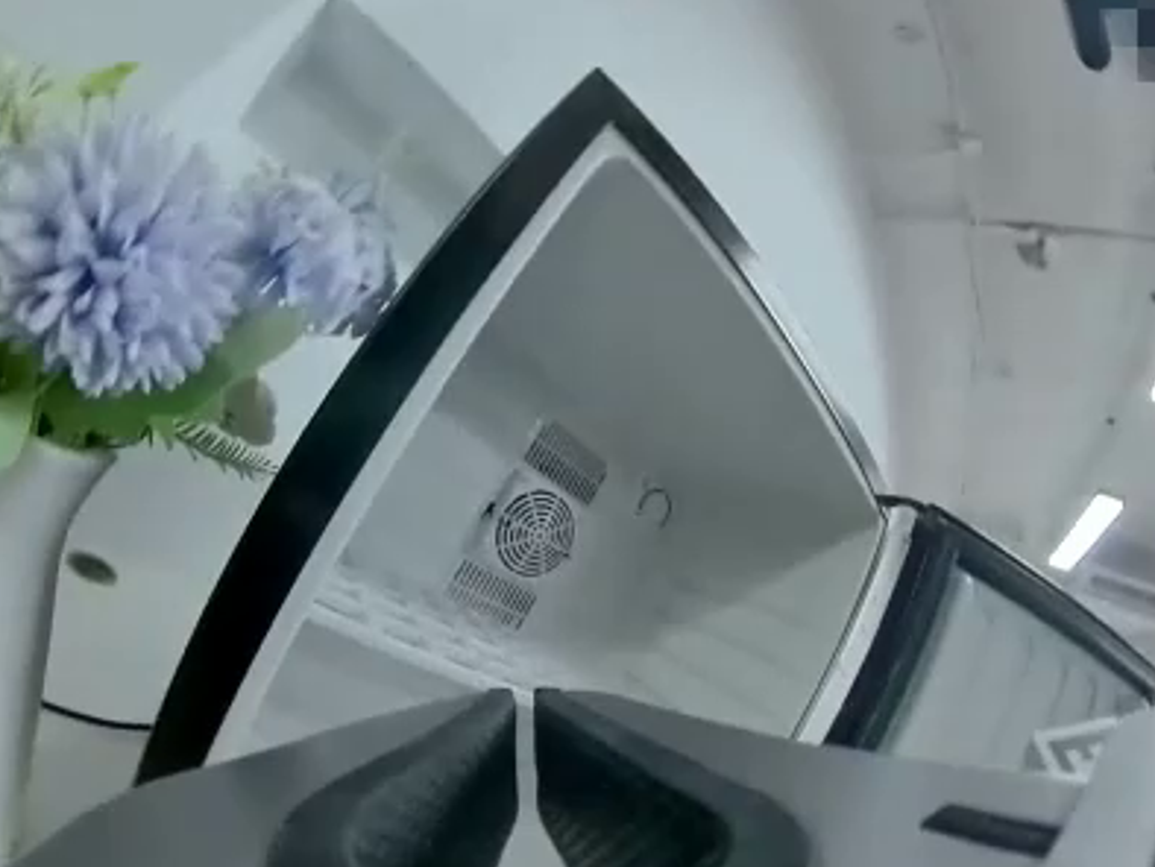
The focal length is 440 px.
Would you mind estimating how wide the little round fan seen at (529, 531) is? (in centimetres) Answer: About 8.3 centimetres.
Tell me the distance from the camera to the little round fan seen at (529, 531). (in centimetres) Answer: About 40.5 centimetres.
